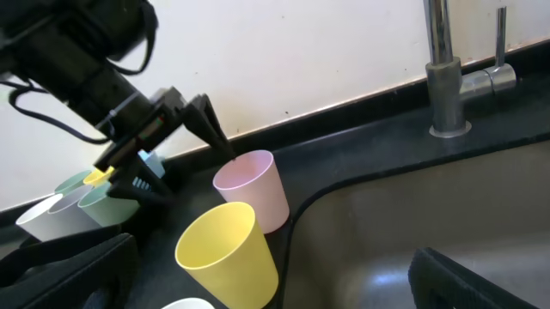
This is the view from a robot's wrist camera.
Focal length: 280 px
Input: If I rotate the picture 270 degrees clockwise, is the gripper above or below the faucet?
Output: below
Input: Would panning the wrist camera slightly right bring the faucet nearer the image centre?
Output: yes
Input: If the green cup at 109,210 and the pink cup at 254,185 were both pushed rightward across the camera's view, which of the pink cup at 254,185 or the green cup at 109,210 would be in the lead?
Output: the pink cup
Input: With y pointing up, when moving the mouse from the faucet to the yellow cup at 220,247, is the vertical offset negative or positive?
Output: negative
Input: Suppose each object is pasted where the other one was. Is the green cup at 109,210 now to the right or left of the yellow cup at 220,247?
Output: right
Input: Moving at the same steady speed straight from the camera, which could the gripper reach last, the green cup at 109,210 or the yellow cup at 220,247?
Output: the green cup
